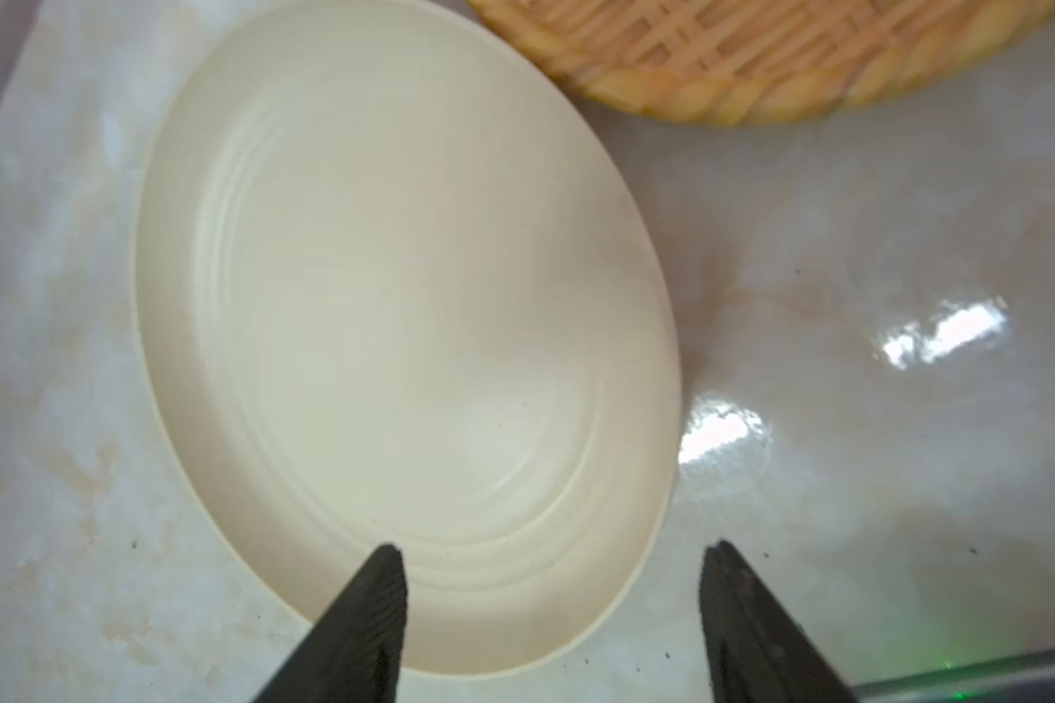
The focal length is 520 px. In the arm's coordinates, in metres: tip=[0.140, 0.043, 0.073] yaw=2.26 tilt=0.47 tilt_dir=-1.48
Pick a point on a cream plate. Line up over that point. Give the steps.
Cream plate: pixel (404, 311)
Where the gripper would land: (630, 410)
Error right in the image ~ -0.080 m
Error up in the image ~ 0.021 m
Image right, in the arm's axes = (cos(yaw), sin(yaw)) = (cos(2.26), sin(2.26)) = (-0.636, 0.772)
Image up, in the arm's axes = (-sin(yaw), cos(yaw)) = (-0.772, -0.636)
Move = error right * image right + error up * image up = -0.080 * (-0.636, 0.772) + 0.021 * (-0.772, -0.636) = (0.035, -0.075) m
Target = tip + move = (0.140, 0.043) + (0.035, -0.075) = (0.175, -0.032) m
Length of the move = sqrt(0.035**2 + (-0.075)**2) = 0.083 m
Already lined up (within 0.02 m)? 0.083 >= 0.02, so no
